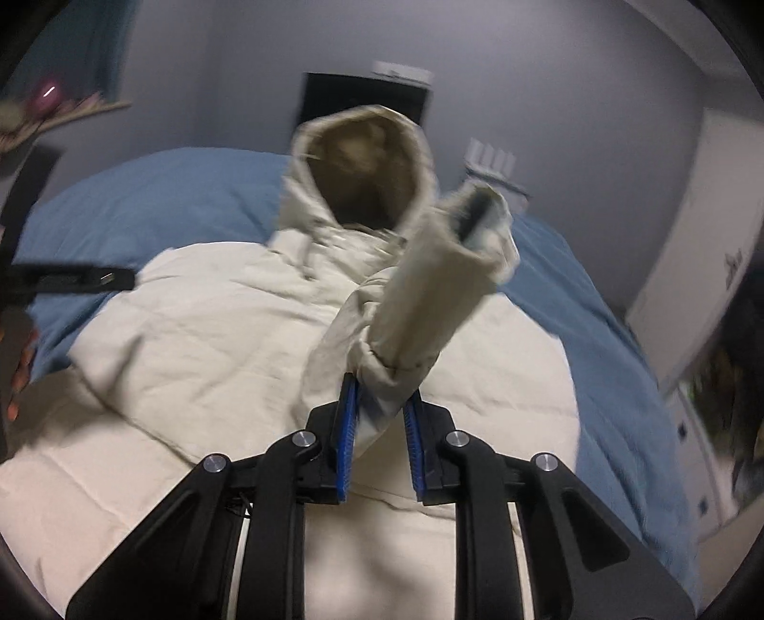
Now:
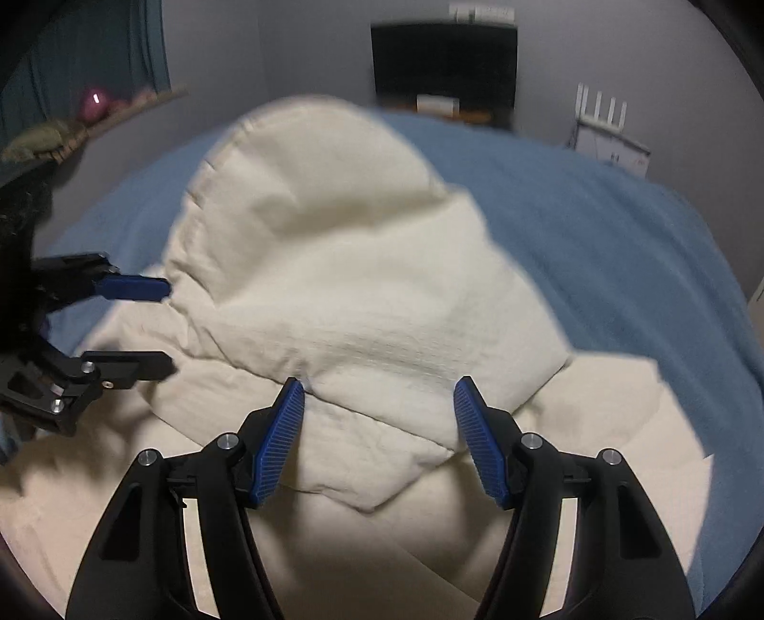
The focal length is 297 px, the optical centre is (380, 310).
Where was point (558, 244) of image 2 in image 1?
hidden
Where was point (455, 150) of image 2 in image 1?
hidden
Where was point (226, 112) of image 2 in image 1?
[159, 133]
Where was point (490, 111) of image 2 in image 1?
hidden
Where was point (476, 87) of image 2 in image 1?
hidden
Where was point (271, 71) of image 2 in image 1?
[205, 98]
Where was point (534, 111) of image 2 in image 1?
[430, 159]
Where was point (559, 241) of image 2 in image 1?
hidden
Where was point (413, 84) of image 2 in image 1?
hidden
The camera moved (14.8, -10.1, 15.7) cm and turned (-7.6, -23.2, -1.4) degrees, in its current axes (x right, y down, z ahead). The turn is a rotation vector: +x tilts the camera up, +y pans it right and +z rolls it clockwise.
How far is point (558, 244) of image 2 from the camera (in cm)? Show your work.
Match in image 1: hidden, so can't triangulate
Depth by eye ≈ 25.1 cm
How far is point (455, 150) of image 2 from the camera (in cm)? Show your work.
Match in image 1: hidden, so can't triangulate
Depth by eye ≈ 45.4 cm
